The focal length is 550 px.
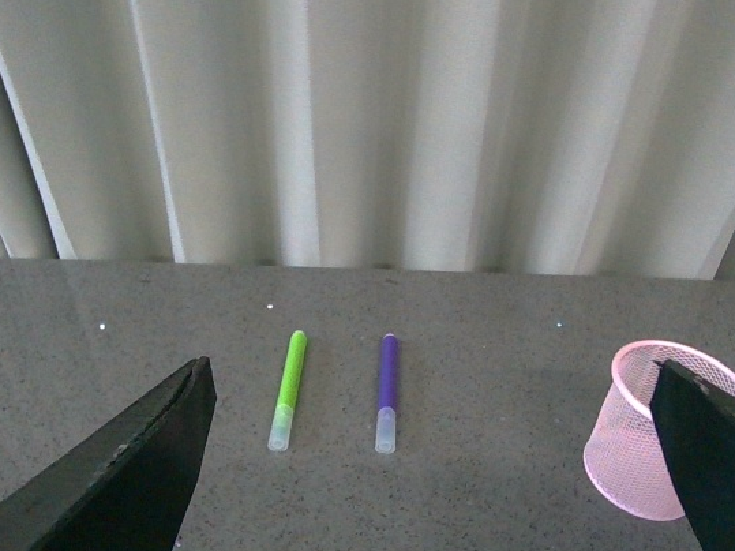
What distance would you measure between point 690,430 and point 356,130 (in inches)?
20.44

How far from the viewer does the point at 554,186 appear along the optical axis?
0.61 m

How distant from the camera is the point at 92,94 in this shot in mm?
565

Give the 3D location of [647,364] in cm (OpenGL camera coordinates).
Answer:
(21.2, -6.8, -40.7)

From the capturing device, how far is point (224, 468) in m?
0.41

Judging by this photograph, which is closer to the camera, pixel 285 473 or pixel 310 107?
pixel 285 473

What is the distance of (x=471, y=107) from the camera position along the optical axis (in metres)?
0.54

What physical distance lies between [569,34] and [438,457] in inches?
16.55

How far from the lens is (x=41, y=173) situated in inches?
22.83

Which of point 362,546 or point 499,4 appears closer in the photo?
point 362,546

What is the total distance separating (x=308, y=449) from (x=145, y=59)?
387mm

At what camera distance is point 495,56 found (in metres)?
0.51

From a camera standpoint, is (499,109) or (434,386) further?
(499,109)

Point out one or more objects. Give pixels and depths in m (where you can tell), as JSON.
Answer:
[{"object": "white pleated curtain", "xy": [351, 96], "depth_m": 0.548}, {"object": "pink wire-mesh cup", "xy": [625, 450]}]

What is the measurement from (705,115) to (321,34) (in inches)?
16.11

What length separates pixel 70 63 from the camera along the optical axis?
0.54 meters

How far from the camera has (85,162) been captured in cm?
59.6

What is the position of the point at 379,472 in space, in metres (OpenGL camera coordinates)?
(0.010, -0.150, -0.416)
